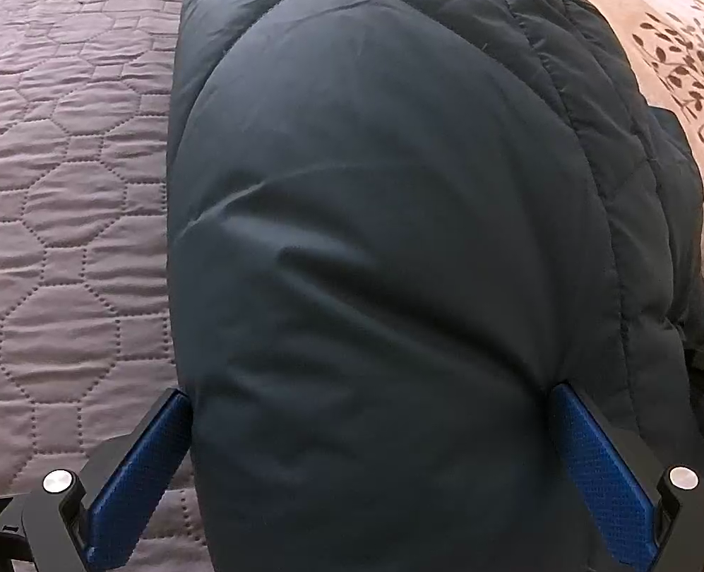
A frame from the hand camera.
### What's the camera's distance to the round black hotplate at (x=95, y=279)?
Round black hotplate not visible

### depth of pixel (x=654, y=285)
Around 12 cm

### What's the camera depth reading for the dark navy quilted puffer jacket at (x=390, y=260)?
Around 10 cm

